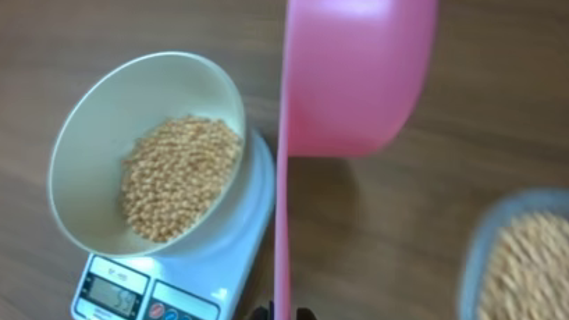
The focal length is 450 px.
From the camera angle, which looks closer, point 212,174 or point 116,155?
point 212,174

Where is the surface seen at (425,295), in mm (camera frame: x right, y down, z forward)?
(104, 100, 332)

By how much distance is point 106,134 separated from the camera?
39.6cm

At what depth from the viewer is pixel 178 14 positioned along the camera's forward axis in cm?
53.3

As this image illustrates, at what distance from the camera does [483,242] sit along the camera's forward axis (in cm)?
26.8

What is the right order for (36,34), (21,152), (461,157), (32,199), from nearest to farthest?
1. (461,157)
2. (32,199)
3. (21,152)
4. (36,34)

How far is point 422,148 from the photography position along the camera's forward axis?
0.377 meters

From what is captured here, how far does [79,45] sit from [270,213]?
0.362 metres

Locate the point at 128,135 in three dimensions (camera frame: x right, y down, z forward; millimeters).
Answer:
(-141, -22, 409)

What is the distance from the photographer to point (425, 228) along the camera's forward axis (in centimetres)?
35.1

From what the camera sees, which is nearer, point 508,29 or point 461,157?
point 461,157

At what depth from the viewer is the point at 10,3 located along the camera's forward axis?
65.7cm

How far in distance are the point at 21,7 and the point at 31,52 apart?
0.322 ft

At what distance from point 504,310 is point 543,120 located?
0.169 m

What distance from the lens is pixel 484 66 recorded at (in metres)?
0.388

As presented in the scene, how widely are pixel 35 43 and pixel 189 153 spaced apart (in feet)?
1.182

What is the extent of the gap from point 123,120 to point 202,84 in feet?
0.276

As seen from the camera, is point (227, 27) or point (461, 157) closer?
point (461, 157)

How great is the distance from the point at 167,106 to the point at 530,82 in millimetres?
309

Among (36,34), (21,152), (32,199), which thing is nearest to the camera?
(32,199)

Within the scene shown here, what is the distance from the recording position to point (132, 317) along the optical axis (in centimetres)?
38.0

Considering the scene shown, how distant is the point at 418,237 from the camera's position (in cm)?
35.0

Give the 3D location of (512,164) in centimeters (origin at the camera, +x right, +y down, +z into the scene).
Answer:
(17.7, 0.4, 34.9)
